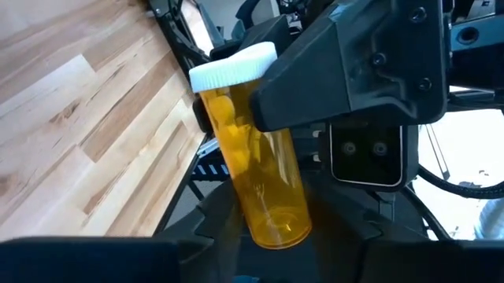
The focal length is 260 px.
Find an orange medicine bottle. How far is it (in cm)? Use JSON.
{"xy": [260, 158], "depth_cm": 8.5}
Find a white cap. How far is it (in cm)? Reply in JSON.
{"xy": [232, 66], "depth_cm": 8.3}
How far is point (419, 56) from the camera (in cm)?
10.6
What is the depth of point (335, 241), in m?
0.073
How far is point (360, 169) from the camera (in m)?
0.138
